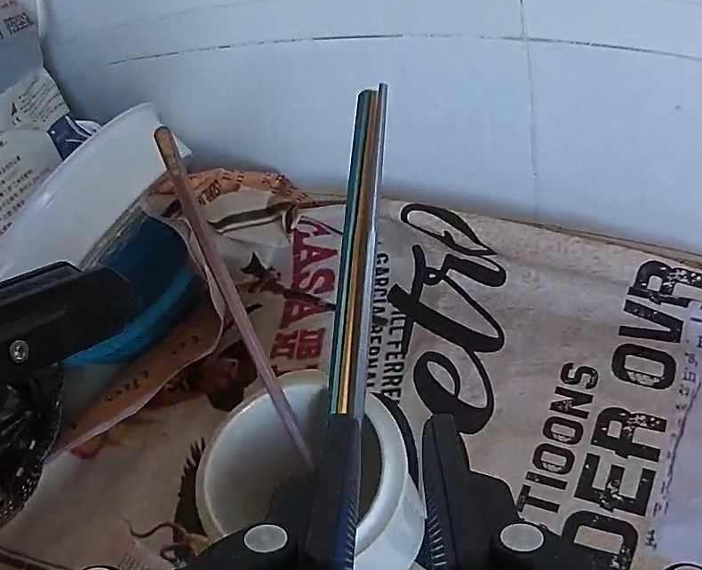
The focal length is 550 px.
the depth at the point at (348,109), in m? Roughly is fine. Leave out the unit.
0.34
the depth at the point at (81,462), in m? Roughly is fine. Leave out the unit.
0.36
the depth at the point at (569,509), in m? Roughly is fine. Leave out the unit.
0.26
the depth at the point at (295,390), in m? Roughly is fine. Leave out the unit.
0.24
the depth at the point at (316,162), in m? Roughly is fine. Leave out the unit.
0.39
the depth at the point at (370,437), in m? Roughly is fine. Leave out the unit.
0.22
